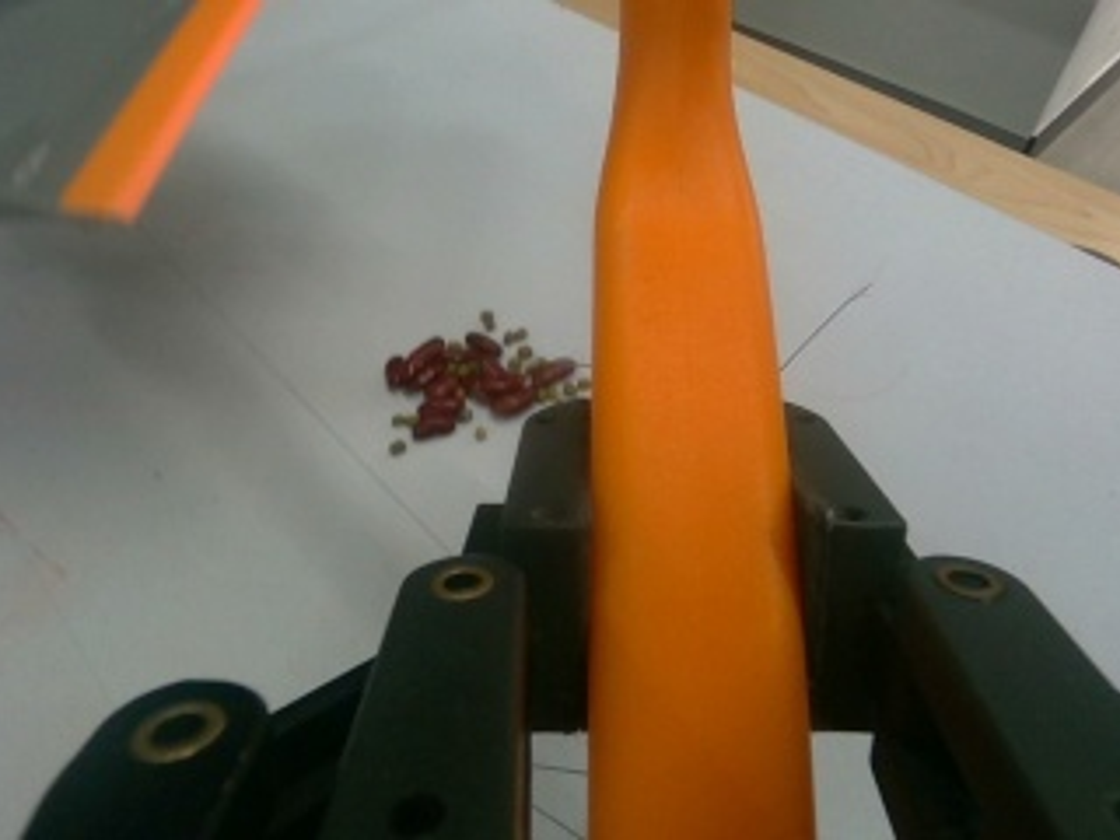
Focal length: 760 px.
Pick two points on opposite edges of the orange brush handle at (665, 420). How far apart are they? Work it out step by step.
True size ≈ 2.2 cm
Edges: (593, 420), (782, 420)
Size in pixels = 782 − 593 = 189 px
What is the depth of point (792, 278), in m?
0.319
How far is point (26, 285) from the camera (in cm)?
29.8
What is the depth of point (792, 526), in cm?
8.3
